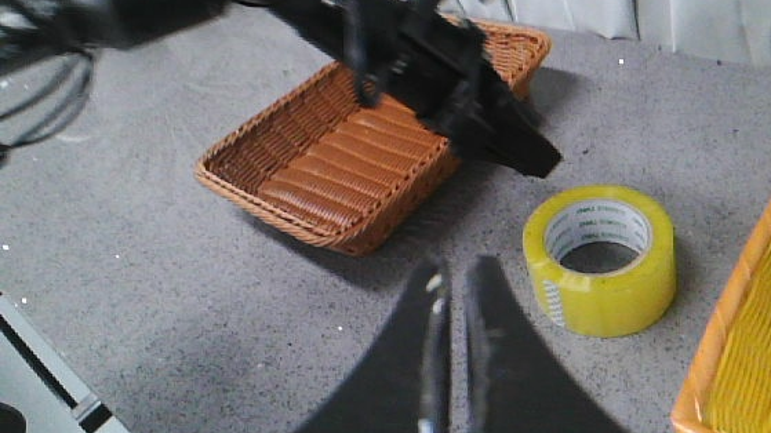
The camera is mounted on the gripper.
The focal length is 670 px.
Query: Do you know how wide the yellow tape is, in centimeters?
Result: 10.4
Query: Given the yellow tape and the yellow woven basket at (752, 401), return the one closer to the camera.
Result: yellow woven basket
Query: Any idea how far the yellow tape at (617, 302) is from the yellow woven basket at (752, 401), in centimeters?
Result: 10.4
